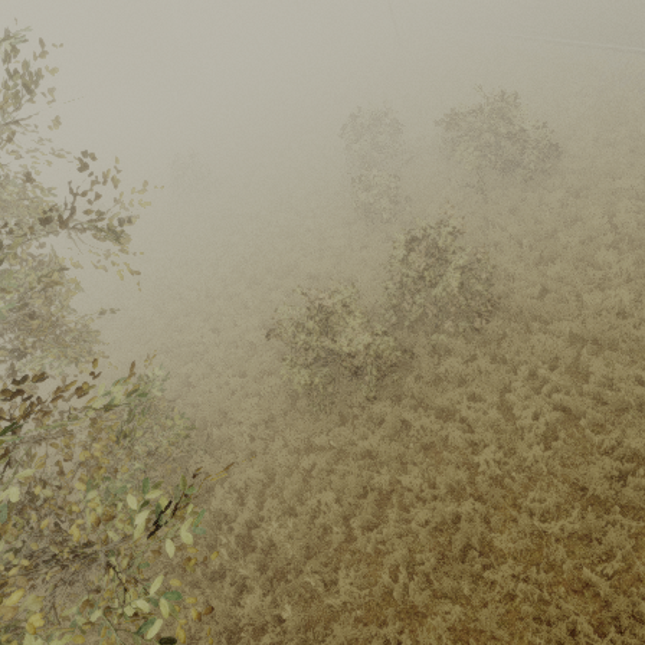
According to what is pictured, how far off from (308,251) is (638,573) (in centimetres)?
1415

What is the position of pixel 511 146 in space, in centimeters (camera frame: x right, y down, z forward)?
(661, -618, 1543)

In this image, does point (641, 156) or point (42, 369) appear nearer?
point (42, 369)

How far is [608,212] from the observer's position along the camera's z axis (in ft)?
43.5

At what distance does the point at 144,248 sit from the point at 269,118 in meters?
18.9

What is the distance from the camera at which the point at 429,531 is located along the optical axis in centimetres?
885

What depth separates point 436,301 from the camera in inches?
466

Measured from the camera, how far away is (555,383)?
967 cm

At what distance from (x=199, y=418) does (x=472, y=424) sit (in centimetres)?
756

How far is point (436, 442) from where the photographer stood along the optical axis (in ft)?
32.9

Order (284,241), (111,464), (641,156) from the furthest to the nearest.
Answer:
1. (284,241)
2. (641,156)
3. (111,464)

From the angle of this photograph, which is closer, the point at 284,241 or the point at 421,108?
the point at 284,241

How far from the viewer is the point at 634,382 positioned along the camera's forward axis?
9184 millimetres

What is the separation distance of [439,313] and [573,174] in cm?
731

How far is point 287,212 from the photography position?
876 inches

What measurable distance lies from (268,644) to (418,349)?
685 centimetres

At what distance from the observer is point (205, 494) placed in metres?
11.5

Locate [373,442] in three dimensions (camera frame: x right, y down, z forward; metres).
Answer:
(1.13, 2.59, 10.22)

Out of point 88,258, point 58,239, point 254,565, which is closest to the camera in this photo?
point 254,565

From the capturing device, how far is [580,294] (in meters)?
11.6

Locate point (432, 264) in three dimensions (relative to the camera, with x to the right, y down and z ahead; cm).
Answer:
(268, -144, 1097)

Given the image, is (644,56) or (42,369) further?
(644,56)
